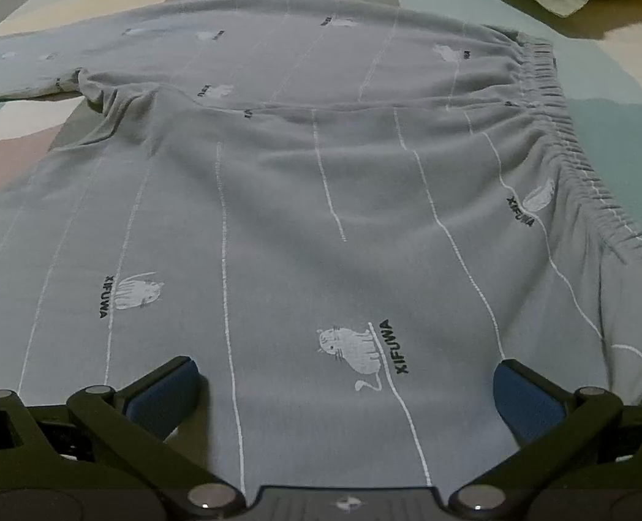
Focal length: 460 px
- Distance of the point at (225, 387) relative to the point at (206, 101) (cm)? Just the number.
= 18.2
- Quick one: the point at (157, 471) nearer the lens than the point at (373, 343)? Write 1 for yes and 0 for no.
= 1
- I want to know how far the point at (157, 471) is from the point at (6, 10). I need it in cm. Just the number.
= 87.7
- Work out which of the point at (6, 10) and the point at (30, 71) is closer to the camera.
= point at (30, 71)
